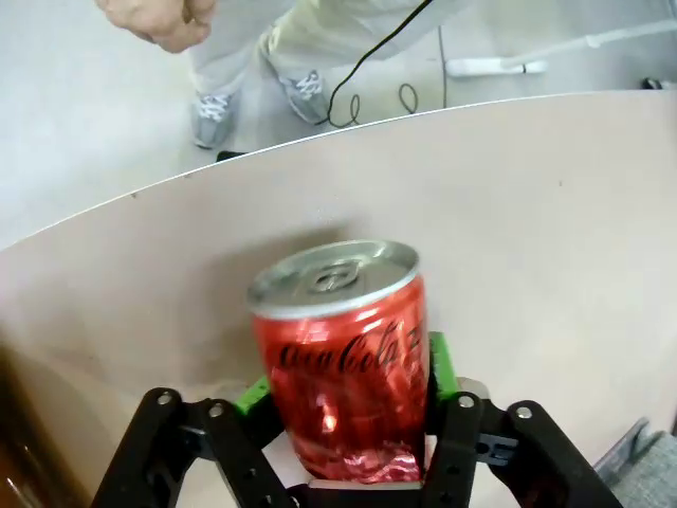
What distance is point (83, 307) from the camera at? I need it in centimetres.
12.2
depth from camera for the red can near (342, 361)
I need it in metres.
0.094
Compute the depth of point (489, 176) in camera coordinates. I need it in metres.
0.173
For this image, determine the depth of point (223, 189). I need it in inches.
5.4
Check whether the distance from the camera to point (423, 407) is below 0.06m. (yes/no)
No.
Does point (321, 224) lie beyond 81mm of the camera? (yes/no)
Yes.
